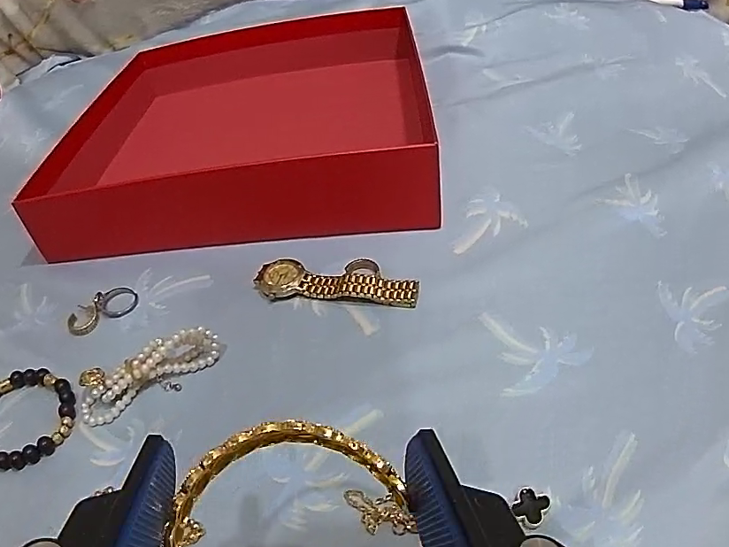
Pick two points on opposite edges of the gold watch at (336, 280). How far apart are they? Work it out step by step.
Actual size ≈ 7.8 cm
Edge pixels: (256, 276), (418, 285)
Size in pixels = √((418 − 256)² + (285 − 276)²) = 162 px
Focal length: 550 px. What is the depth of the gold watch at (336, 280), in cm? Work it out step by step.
Depth = focal length × actual size ÷ size in pixels = 550 × 7.8 ÷ 162 = 26.5 cm
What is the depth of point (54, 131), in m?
0.472
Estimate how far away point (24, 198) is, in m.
0.303
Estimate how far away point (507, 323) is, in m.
0.222
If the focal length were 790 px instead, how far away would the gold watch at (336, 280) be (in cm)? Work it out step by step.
Depth = focal length × actual size ÷ size in pixels = 790 × 7.8 ÷ 162 = 38.0 cm
